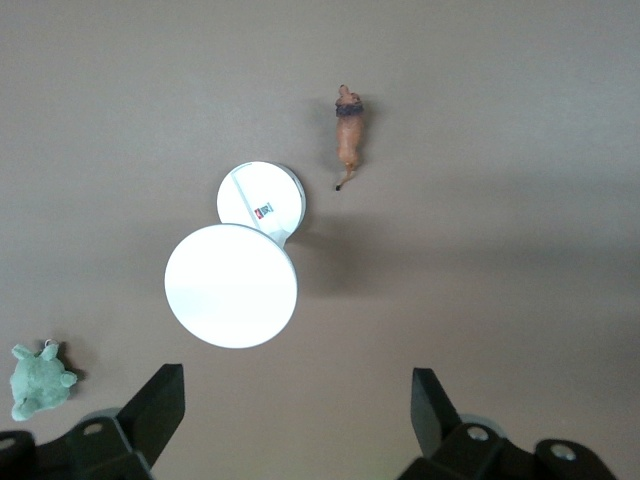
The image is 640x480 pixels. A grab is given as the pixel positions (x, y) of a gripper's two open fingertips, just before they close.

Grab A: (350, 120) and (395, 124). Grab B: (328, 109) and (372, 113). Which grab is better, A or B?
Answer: B

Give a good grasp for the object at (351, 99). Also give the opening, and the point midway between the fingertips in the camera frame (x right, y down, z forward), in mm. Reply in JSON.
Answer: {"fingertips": [[328, 135], [370, 136]], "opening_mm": 52, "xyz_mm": [33, -136, 483]}

